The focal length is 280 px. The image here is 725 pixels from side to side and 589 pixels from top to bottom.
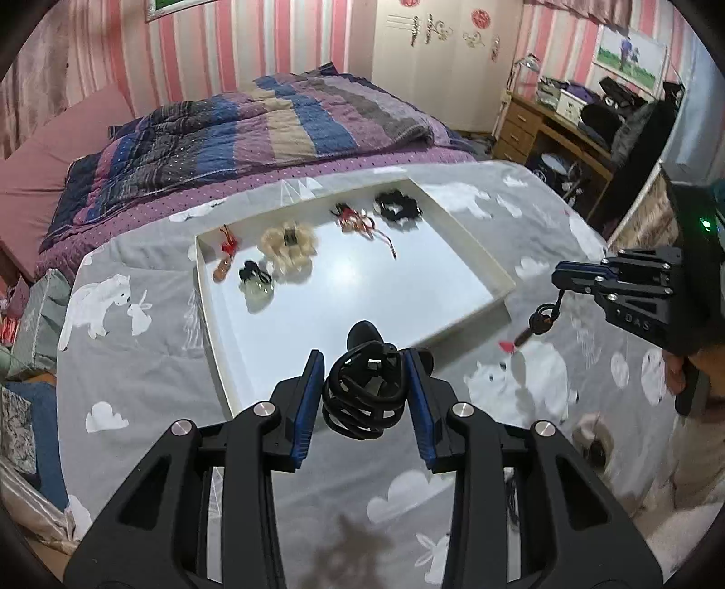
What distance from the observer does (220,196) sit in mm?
867

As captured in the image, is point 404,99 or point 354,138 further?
point 404,99

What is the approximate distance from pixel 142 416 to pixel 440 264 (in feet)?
1.307

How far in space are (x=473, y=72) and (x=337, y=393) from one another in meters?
3.085

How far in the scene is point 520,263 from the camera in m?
0.376

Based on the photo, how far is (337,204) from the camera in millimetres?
385

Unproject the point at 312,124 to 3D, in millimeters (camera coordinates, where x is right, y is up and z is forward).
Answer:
(-227, 760, 1119)

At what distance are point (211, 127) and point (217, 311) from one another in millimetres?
1393

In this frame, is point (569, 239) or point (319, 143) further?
point (319, 143)

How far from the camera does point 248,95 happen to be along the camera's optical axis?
1522 mm

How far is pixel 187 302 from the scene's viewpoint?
11.26 inches

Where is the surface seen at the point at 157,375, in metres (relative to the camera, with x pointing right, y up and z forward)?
(-0.218, -0.092, 0.229)

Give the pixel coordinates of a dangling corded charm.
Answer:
(542, 317)

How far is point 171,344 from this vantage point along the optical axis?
9.98 inches

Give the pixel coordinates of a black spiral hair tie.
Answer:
[365,392]

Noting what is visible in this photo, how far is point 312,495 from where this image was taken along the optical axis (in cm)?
18.7

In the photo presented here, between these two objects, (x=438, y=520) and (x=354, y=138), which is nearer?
(x=438, y=520)

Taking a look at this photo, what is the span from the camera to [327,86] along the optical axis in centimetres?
164.9

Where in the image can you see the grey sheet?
[150, 363]

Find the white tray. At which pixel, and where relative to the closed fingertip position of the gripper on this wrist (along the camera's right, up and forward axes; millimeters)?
(462, 236), offset (137, 107, 228)

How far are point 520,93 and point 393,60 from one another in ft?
4.725
